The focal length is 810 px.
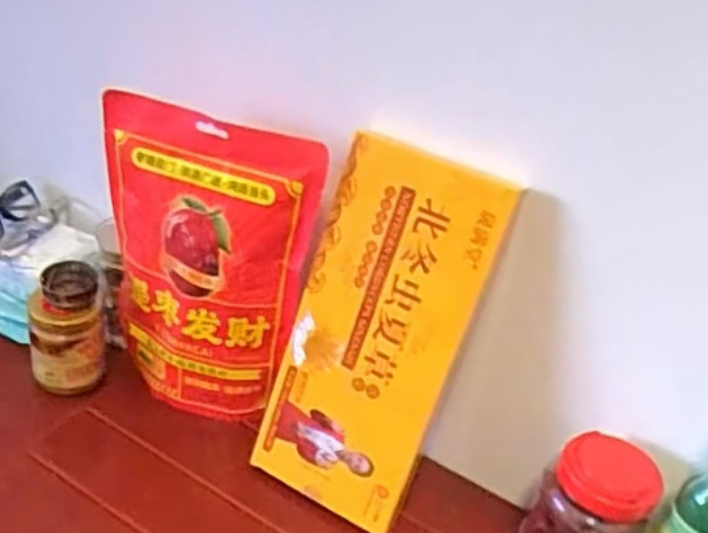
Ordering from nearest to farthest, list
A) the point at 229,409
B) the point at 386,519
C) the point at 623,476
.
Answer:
the point at 623,476, the point at 386,519, the point at 229,409

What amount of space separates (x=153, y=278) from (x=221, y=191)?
0.12 meters

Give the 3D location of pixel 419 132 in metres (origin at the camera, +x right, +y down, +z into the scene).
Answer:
(0.054, -0.112, 0.697)

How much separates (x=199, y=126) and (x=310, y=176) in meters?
0.10

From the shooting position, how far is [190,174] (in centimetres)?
65.1

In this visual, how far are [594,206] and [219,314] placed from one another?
33.8 cm

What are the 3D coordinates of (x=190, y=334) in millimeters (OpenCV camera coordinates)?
(-144, 60, 704)

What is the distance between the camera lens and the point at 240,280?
67.1 centimetres

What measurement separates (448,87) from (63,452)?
44.8 cm

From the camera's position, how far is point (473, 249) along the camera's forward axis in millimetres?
599

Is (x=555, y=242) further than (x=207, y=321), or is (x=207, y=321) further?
(x=207, y=321)

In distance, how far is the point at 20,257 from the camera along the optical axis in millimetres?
794

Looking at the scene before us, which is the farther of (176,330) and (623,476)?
(176,330)

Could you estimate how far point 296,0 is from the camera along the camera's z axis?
1.977 ft

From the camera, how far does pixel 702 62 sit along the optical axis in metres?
0.61

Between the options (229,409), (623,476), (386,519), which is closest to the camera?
(623,476)

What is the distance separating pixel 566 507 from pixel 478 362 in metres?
0.14

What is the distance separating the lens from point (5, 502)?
64.4 centimetres

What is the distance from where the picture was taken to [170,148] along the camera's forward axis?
654mm

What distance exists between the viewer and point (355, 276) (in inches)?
25.27

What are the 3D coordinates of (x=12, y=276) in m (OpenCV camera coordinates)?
(-0.349, 0.010, 0.807)

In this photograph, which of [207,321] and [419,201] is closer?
[419,201]
